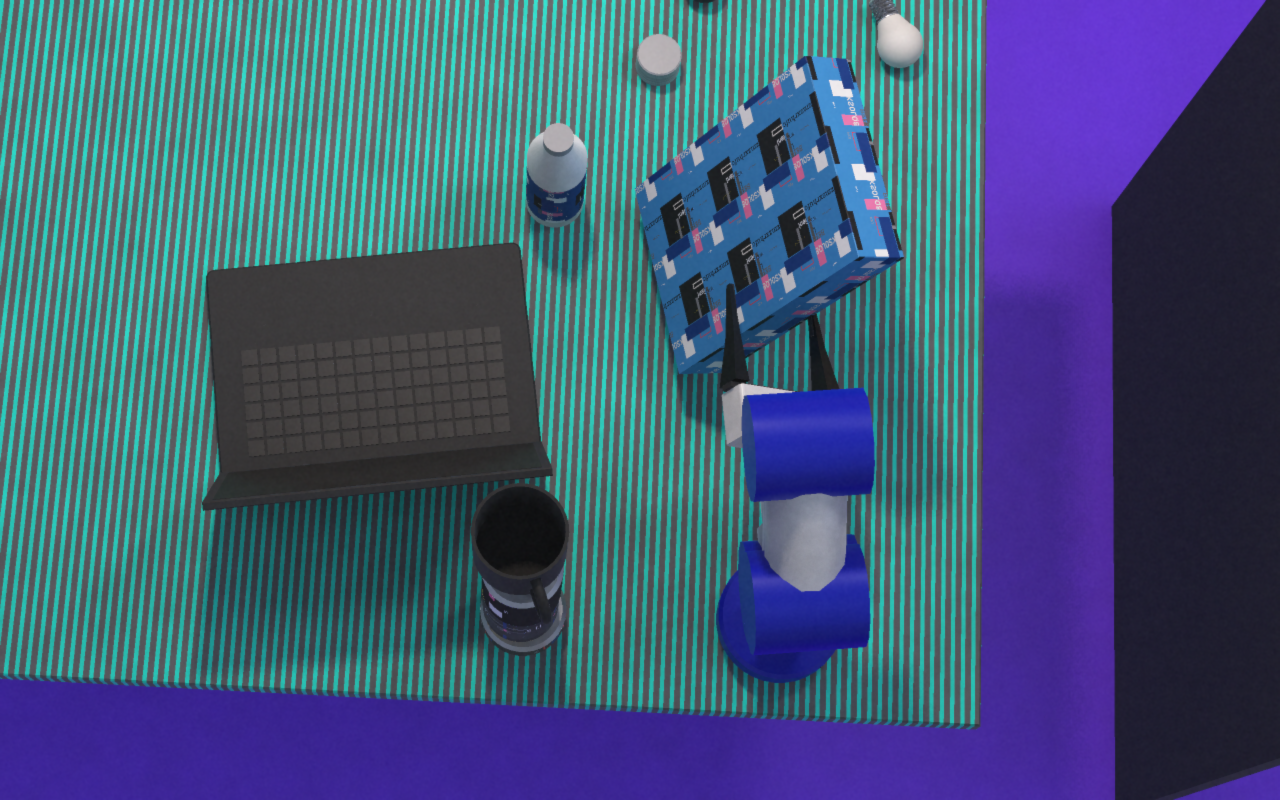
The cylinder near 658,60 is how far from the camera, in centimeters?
249cm.
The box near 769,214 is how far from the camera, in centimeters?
225cm.
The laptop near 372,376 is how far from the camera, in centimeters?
240cm.
